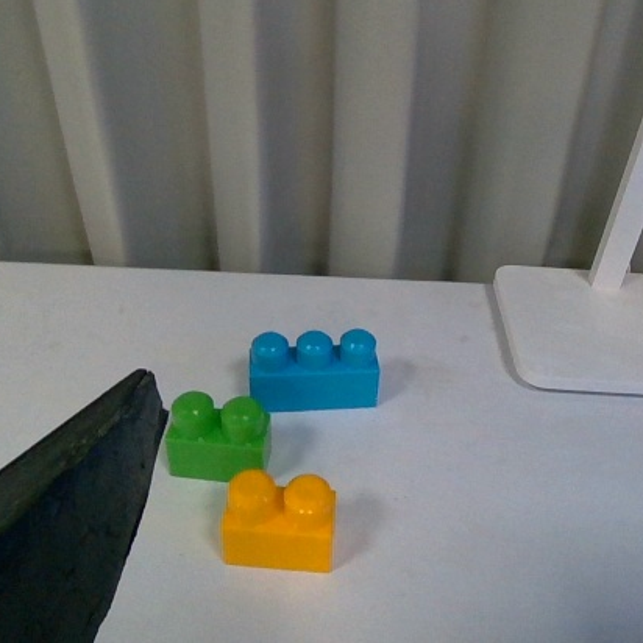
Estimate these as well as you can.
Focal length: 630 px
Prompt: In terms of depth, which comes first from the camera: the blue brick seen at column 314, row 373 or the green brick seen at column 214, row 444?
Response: The green brick, it seems.

